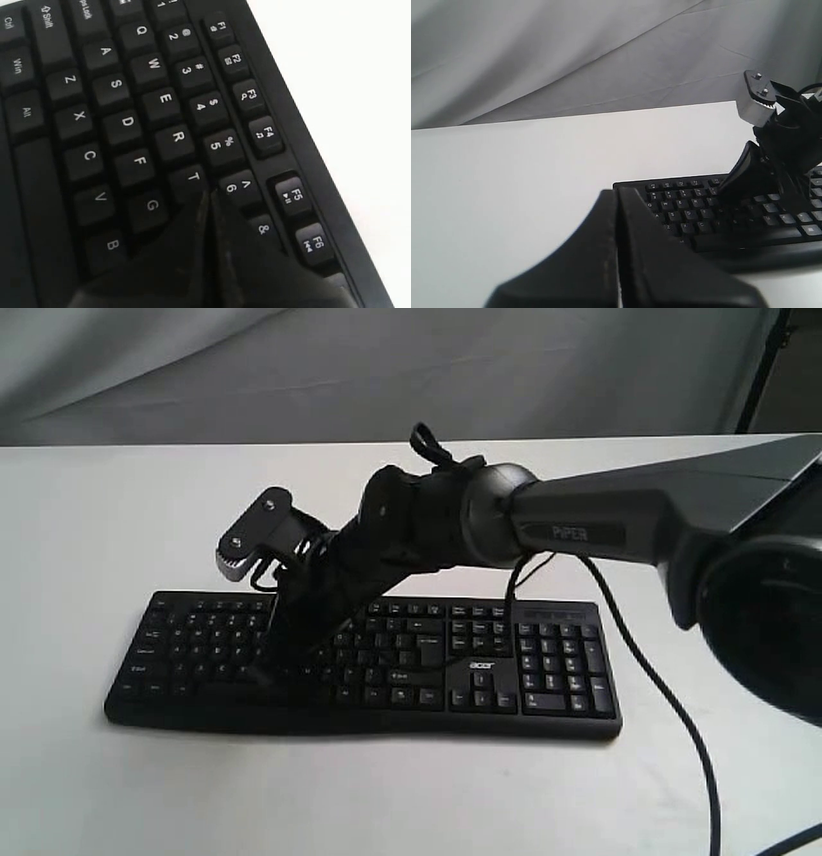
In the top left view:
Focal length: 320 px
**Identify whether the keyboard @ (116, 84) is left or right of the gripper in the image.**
Left

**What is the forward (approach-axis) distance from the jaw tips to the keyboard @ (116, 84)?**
4.2 centimeters

